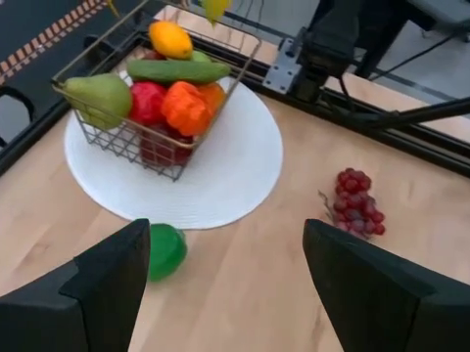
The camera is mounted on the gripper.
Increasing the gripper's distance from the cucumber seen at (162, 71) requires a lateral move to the right.
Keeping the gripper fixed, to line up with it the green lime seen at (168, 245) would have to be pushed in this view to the right.
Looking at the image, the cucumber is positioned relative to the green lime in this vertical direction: up.
